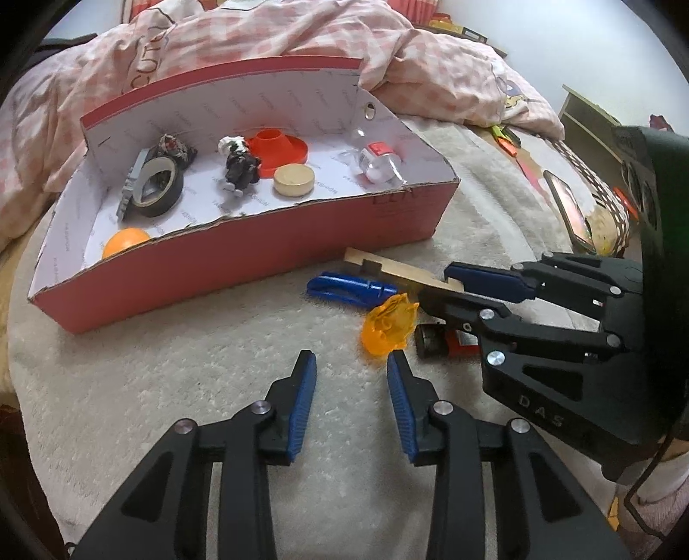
From this vantage point, how far off is the surface at (437, 317), in m?
Approximately 0.144 meters
How far away does the surface at (254, 412) sit from the point where this was shot, in m?
Approximately 0.075 meters
Depth comparison between the surface at (365, 219) and the surface at (289, 385): which is farther?
The surface at (365, 219)
How far is the surface at (172, 336) from me, looking through this camera, in m?
Approximately 0.123 meters
